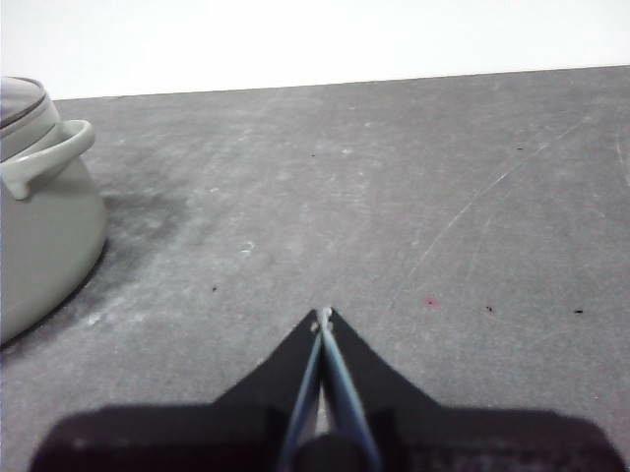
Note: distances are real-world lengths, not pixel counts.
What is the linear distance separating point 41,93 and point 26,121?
4.8 cm

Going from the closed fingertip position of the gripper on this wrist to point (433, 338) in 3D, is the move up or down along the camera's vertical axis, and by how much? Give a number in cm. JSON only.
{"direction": "down", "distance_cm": 3.8}

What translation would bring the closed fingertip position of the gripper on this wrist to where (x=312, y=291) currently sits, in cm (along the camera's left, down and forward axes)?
(0.7, 1.5, 18.8)

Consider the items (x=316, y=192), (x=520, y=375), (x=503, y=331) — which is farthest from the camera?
(x=316, y=192)

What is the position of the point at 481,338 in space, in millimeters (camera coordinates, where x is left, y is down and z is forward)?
(-96, 63, 268)

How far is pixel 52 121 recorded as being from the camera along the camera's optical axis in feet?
1.03

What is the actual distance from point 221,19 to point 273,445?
2.598 ft

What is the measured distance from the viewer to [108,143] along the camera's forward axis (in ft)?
2.06

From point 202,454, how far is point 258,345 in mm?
238

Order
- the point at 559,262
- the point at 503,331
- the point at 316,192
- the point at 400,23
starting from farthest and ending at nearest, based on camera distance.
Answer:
the point at 400,23
the point at 316,192
the point at 559,262
the point at 503,331

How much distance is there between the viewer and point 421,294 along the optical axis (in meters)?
0.30

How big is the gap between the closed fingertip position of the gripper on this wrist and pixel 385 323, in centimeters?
16.2

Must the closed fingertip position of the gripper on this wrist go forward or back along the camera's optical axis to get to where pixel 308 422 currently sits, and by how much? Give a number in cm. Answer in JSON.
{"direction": "back", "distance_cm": 3.1}

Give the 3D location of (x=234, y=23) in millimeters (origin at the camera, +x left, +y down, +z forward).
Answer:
(145, -350, 736)

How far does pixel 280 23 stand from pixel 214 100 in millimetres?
166

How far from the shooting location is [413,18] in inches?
26.92

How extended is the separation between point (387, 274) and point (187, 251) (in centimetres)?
17.4

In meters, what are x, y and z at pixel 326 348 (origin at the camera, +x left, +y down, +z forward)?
(-0.001, 0.028, 0.108)

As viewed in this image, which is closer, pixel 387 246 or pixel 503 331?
pixel 503 331

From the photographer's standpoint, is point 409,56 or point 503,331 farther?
point 409,56

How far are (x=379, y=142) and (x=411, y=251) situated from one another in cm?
22.0

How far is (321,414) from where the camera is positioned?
0.782ft

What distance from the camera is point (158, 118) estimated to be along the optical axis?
2.295 ft

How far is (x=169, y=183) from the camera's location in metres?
0.50

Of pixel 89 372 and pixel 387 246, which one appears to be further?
pixel 387 246

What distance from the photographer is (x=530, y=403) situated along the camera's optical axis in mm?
230

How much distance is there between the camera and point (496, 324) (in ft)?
0.91
